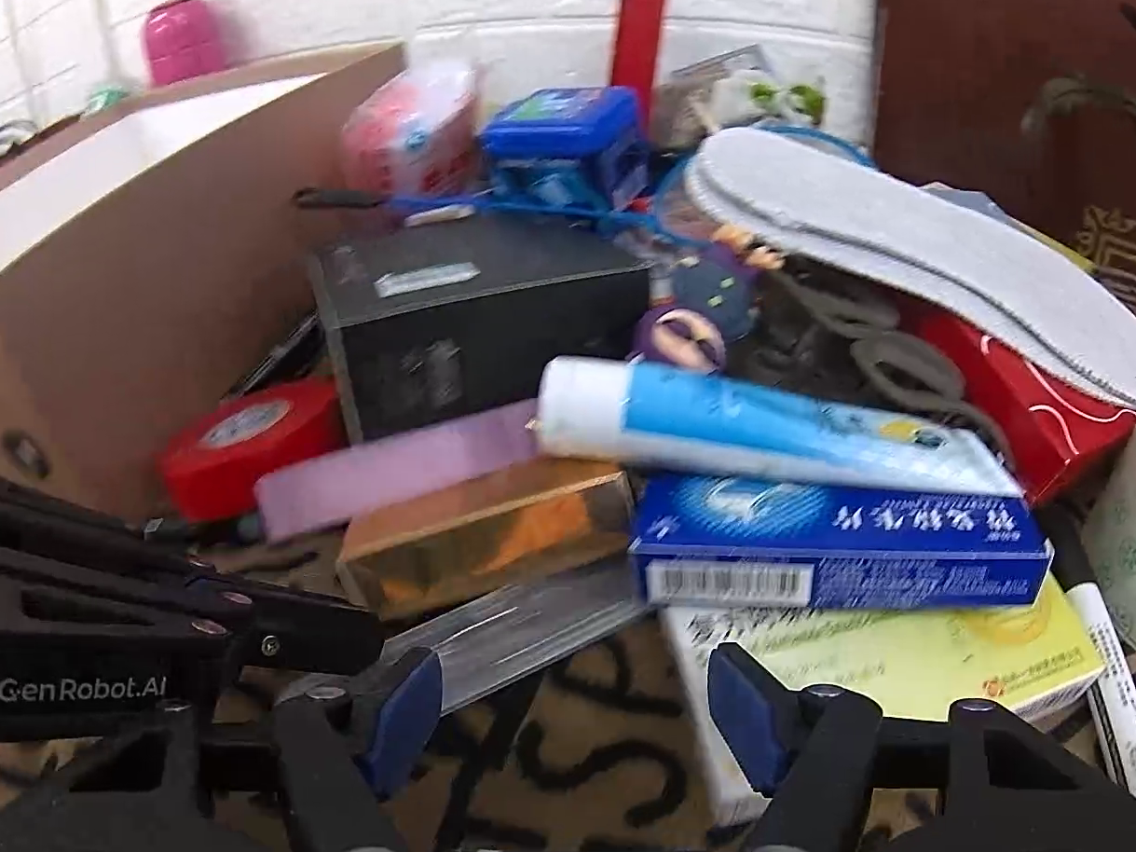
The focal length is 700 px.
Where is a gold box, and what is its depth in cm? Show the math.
Position in the image: (484, 535)
Edge pixels: (342, 580), (630, 488)
Size in the image = √((630 - 342)² + (580 - 488)²) = 302 px
Physical size ≈ 8.3 cm
Distance = focal length · physical size / size in the image = 700 · 8.3 / 302 = 19.2 cm
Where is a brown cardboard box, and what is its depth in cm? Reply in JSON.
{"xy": [92, 302], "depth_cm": 18.9}
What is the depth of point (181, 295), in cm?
23.2
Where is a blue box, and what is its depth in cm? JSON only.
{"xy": [838, 535], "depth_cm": 16.0}
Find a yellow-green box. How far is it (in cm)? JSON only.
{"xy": [912, 656], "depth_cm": 15.9}
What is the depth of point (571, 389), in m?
0.184
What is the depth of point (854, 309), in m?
0.207
